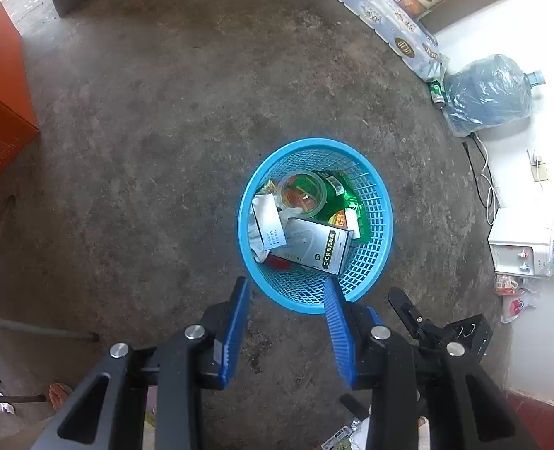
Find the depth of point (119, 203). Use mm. 431 mm
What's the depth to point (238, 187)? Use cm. 51.3 cm
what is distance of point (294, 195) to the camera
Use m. 0.467 m
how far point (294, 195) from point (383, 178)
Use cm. 32.3 cm
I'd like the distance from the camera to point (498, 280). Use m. 0.951 m
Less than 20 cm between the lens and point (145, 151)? no
